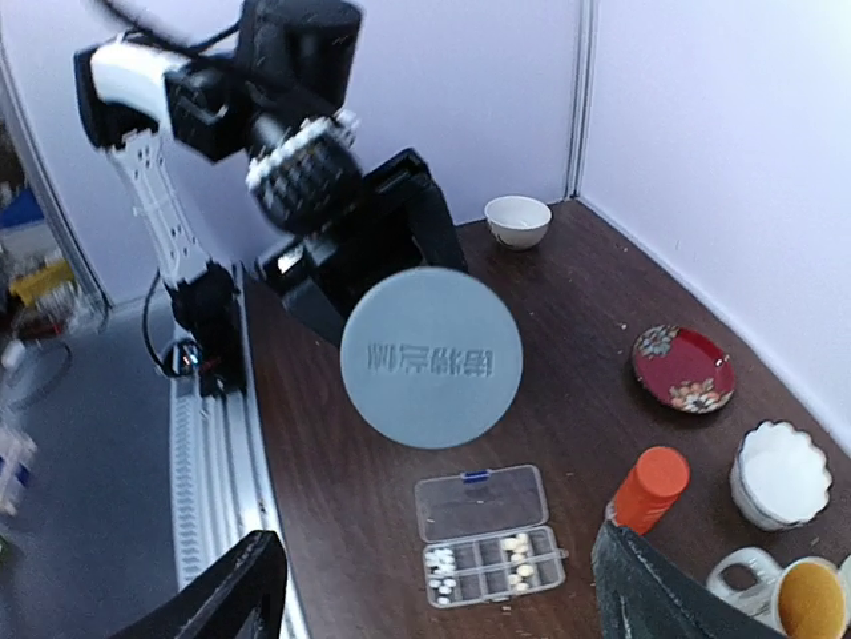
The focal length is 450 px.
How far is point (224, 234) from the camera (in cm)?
75.0
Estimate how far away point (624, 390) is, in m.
0.545
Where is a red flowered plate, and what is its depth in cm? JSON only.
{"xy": [678, 362], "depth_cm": 56.4}
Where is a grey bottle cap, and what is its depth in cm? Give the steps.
Position in the image: (430, 349)
Edges: (341, 358), (521, 358)
Size in the image = 521 − 341 = 180 px
True size ≈ 5.0 cm
Distance = focal length × true size / size in the image = 450 × 5.0 / 180 = 12.5 cm
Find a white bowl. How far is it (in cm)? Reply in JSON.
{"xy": [519, 220], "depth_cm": 79.7}
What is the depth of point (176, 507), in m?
0.438
